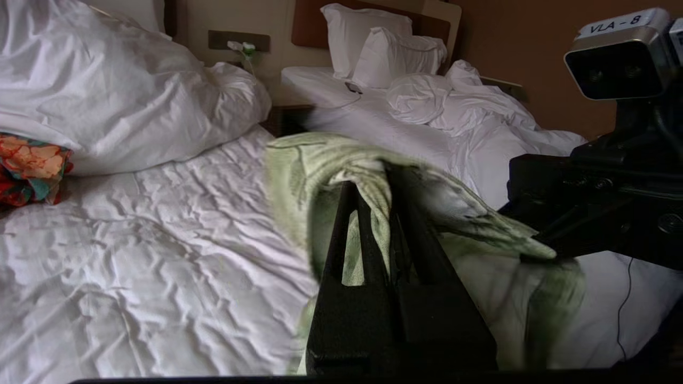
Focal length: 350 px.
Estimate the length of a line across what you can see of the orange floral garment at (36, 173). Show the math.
True size ≈ 13.1 cm
Edge pixels: (36, 140), (36, 202)
Apparent size = 202 - 140 = 62 px
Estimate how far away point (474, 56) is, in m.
2.33
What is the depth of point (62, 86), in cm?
74.5
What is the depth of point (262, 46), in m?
1.94
